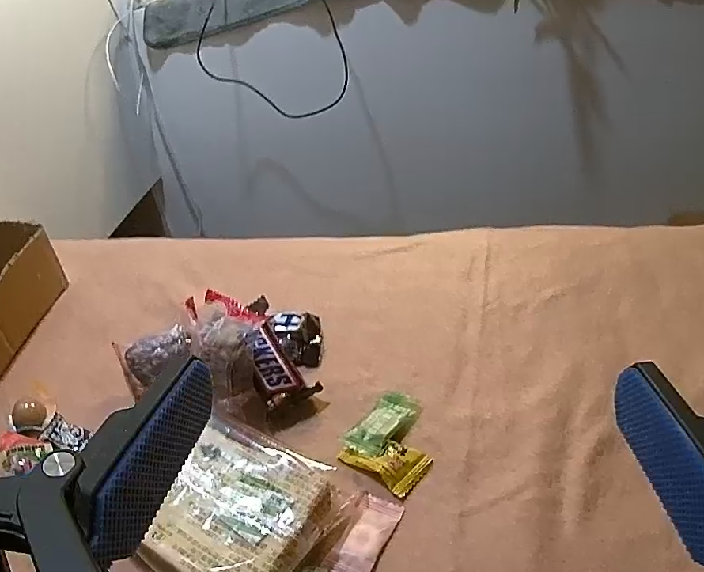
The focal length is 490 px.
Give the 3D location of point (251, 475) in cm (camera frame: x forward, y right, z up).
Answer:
(21.6, -4.9, -9.0)

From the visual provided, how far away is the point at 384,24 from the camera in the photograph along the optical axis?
25.44 inches

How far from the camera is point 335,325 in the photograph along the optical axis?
33.4 centimetres

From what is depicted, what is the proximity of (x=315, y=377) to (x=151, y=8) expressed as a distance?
69.6cm

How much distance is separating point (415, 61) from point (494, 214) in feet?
0.999

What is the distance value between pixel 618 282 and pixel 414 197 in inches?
21.37

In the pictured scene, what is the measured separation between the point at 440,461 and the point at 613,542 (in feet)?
0.326

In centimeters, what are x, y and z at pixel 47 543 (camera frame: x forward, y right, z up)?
(5.3, -4.5, -3.8)

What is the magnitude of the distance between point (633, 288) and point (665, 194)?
1.927ft

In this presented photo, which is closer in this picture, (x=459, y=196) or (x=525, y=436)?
(x=525, y=436)

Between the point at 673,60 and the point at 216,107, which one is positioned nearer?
the point at 673,60

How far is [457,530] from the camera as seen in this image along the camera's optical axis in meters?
0.210

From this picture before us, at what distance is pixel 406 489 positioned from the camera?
0.759 ft

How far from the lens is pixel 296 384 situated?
27.5 cm

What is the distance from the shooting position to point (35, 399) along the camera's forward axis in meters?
0.293

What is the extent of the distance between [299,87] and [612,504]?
0.713 meters

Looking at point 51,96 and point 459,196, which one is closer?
point 51,96

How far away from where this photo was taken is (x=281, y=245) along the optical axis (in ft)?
1.361

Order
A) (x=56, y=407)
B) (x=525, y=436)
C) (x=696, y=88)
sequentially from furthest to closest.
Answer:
(x=696, y=88), (x=56, y=407), (x=525, y=436)

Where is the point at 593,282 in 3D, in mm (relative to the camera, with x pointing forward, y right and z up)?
(322, 173, 0)

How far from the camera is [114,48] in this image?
677 millimetres

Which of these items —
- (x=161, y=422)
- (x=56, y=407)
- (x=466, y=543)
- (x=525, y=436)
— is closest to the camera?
(x=161, y=422)

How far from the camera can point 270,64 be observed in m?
0.711
